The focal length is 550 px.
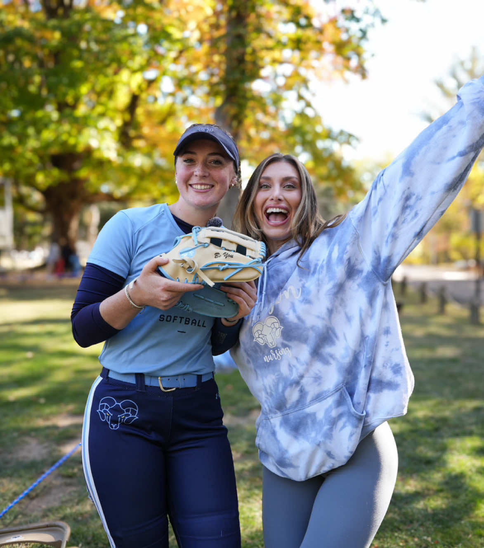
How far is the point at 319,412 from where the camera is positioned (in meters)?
2.09

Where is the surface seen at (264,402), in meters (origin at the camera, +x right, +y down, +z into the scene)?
(0.09, 0.53, 2.27)

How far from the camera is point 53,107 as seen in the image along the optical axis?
1528cm

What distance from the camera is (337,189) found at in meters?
13.6

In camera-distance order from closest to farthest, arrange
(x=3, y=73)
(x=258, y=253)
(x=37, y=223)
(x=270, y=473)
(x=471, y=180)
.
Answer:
(x=258, y=253) → (x=270, y=473) → (x=3, y=73) → (x=471, y=180) → (x=37, y=223)

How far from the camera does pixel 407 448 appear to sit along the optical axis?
5055 millimetres

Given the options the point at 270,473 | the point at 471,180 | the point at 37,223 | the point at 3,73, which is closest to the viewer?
the point at 270,473

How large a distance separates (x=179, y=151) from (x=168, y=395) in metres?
0.98

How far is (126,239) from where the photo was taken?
2.12m

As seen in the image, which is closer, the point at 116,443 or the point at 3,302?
the point at 116,443

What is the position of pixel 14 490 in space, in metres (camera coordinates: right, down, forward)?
(-1.72, 1.63, 4.11)

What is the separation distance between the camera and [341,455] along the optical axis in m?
2.05

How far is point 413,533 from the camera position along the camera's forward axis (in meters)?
3.58

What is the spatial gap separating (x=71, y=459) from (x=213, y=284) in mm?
3662

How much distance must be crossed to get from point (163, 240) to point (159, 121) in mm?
17427

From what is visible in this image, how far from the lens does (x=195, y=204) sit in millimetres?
2213

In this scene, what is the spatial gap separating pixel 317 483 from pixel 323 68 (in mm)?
9701

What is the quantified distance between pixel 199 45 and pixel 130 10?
6.87 ft

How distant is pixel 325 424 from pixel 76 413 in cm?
455

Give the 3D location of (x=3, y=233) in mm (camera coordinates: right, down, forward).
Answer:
(-9059, -1536, 20719)

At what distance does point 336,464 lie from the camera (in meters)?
2.07

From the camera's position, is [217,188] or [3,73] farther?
[3,73]

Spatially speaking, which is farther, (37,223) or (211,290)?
(37,223)
